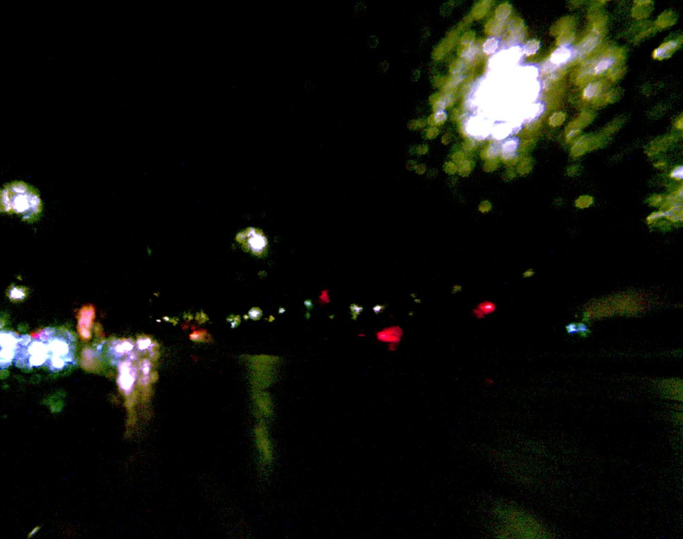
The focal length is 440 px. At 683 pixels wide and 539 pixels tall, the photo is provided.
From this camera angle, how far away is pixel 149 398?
33.0 feet

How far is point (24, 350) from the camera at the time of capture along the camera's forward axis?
79.8ft

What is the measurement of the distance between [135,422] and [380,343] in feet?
65.9

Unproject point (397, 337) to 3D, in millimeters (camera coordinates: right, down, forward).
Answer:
(2986, 3900, 26117)

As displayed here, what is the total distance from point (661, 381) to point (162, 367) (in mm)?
16373

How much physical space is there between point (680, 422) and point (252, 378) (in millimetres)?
10335

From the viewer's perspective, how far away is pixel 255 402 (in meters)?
9.51

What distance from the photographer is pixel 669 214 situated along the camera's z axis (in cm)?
7589

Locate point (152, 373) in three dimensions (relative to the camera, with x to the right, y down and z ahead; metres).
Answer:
(-7.35, 3.89, 15.64)

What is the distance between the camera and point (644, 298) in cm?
8223

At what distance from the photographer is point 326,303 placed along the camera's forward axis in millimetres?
21795

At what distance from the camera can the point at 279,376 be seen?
44.5ft

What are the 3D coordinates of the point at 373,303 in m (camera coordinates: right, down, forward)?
(1.47, 1.84, 24.39)

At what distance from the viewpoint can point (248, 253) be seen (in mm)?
44393

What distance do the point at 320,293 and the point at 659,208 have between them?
225 feet

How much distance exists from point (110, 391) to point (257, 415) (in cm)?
620

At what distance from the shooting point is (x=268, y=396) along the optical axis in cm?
1046
